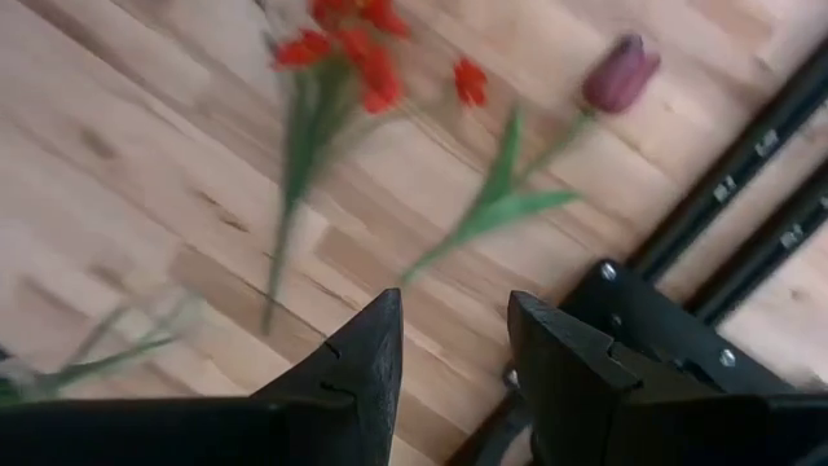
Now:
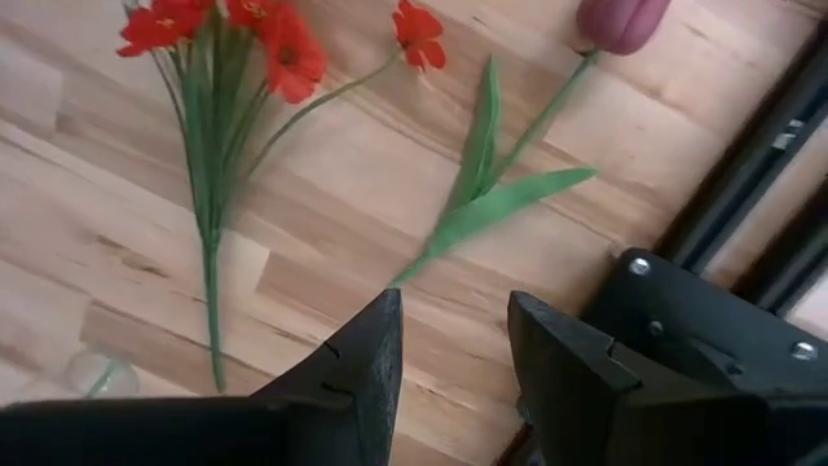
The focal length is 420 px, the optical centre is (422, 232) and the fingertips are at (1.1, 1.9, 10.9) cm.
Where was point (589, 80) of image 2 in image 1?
[587, 131]
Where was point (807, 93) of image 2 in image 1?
[741, 161]
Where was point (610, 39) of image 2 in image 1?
[602, 103]
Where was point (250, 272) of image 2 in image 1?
[311, 237]
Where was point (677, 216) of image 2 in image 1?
[643, 241]
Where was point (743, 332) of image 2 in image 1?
[683, 336]
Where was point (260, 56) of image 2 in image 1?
[355, 80]
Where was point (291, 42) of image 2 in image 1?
[379, 74]
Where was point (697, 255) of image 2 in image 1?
[653, 270]
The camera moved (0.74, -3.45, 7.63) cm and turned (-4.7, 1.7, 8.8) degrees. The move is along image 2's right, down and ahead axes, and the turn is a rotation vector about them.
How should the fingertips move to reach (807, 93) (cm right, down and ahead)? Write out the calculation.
In image 1: (741, 161)
Lens distortion: small
Corrected for the turn = (741, 161) rotated by (4.7, -1.7, -8.8) degrees = (711, 80)
Parallax in x = 711 - 807 = -96 px
Pixels from centre = 711 - 422 = 289 px
Depth = (focal length * move right - pixels from centre * move ahead) / parallax = (420 * 0.74 - 289 * 7.63) / (-96) = (310.8 - 2205.07) / (-96) = -1894.27 / (-96) = 19.7 cm
Right of the camera ≈ 18.3 cm
Down from the camera ≈ -6.6 cm
From the fingertips = (right, down, depth) - fingertips = (18.3, -6.6, 19.7) - (1.1, 1.9, 10.9) = (17.2, -8.5, 8.8) cm
Between the fingers? no
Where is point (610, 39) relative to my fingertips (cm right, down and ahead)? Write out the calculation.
In image 1: (602, 103)
Lens distortion: small
Corrected for the turn = (602, 103) rotated by (4.7, -1.7, -8.8) degrees = (568, 40)
Parallax in x = 568 - 610 = -42 px
Pixels from centre = 568 - 422 = 146 px
Depth = (focal length * move right - pixels from centre * move ahead) / parallax = (420 * 0.74 - 146 * 7.63) / (-42) = (310.8 - 1113.98) / (-42) = -803.18 / (-42) = 19.1 cm
Right of the camera = (x - centre x) * depth / focal length = (610 - 422) * 19.1 / 420 = 8.5 cm
Down from the camera = (y - centre y) * depth / focal length = (39 - 232) * 19.1 / 420 = -8.8 cm
From the fingertips = (right, down, depth) - fingertips = (8.5, -8.8, 19.1) - (1.1, 1.9, 10.9) = (7.4, -10.7, 8.2) cm
Between the fingers? no
